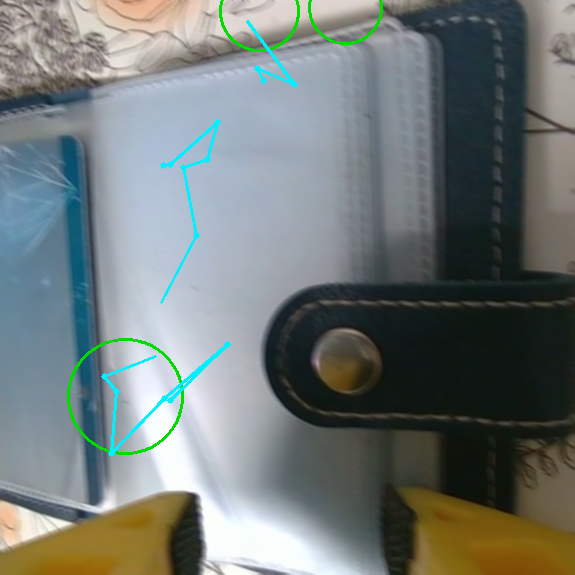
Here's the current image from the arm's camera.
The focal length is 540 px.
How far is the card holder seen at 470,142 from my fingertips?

6.7 cm

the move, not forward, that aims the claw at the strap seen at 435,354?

right: 1.9 cm, up: 3.4 cm

